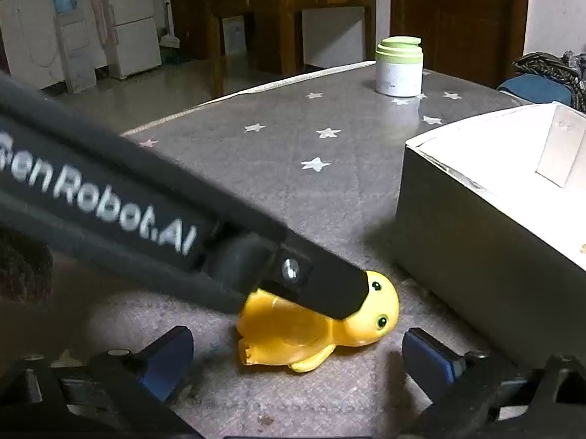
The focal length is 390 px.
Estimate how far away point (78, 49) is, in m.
3.218
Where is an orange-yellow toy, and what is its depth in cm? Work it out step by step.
Location: (281, 333)
Opposite edges: (242, 338), (398, 311)
Apparent span = sqrt((398 - 242)^2 + (338 - 311)^2) = 158 px
Actual span ≈ 6.3 cm
Depth = focal length * actual span / apparent span = 390 * 6.3 / 158 = 15.6 cm
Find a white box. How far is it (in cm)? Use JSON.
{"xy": [534, 166], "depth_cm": 27.0}
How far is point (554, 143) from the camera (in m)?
0.251
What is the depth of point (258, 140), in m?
0.353
